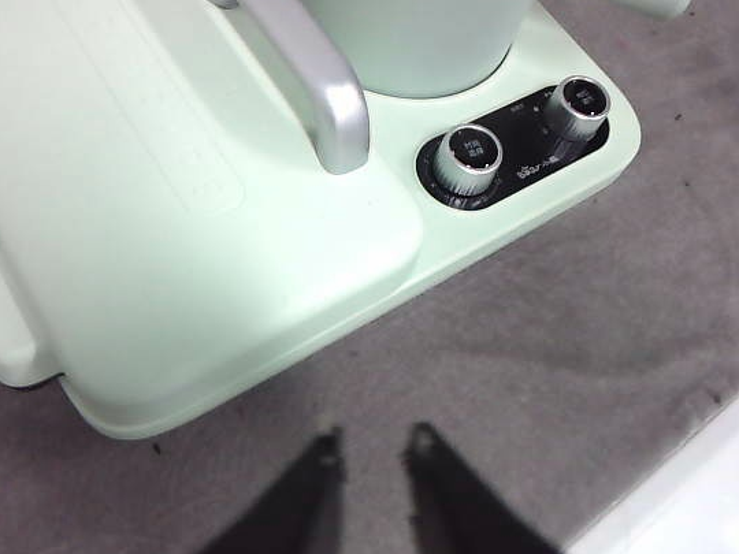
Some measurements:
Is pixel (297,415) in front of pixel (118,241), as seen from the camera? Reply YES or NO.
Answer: NO.
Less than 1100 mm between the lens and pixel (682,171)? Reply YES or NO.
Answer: YES.
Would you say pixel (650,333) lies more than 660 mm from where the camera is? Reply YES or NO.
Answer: NO.
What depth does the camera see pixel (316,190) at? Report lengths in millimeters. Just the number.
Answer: 278
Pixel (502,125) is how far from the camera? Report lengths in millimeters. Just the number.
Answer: 357
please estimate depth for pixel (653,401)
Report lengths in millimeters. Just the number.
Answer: 362
